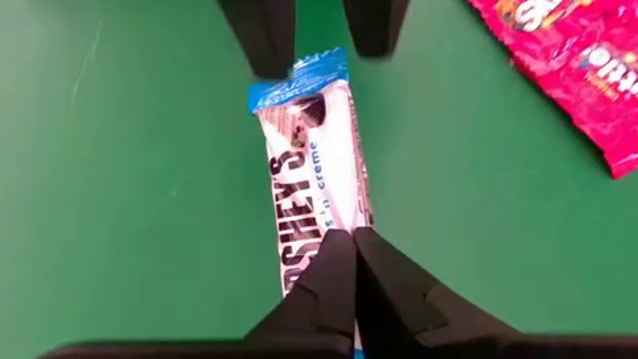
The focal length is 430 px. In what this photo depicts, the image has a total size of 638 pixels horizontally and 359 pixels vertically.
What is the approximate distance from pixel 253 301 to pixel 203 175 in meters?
0.067

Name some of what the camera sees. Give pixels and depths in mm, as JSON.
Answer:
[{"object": "bar", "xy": [309, 162], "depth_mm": 115}]

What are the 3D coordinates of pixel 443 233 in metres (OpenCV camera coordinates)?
(0.060, 0.026, 0.209)

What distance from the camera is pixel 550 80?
0.226 m

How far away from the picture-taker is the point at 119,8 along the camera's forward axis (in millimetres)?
240

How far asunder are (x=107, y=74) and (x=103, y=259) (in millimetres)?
101

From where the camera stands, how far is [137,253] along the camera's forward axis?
205mm

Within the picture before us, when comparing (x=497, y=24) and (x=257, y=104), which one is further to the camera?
(x=497, y=24)

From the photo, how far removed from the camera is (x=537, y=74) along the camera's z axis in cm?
22.5

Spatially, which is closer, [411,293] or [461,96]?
[411,293]

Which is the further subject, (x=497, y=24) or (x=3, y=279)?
(x=497, y=24)

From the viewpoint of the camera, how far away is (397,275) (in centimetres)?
7.8

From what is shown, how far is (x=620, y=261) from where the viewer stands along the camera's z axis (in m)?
0.206

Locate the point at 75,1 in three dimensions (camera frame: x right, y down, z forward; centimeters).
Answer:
(-14.1, -10.3, 24.2)

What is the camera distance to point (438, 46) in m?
0.235

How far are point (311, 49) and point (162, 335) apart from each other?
164mm

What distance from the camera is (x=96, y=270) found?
7.97 inches
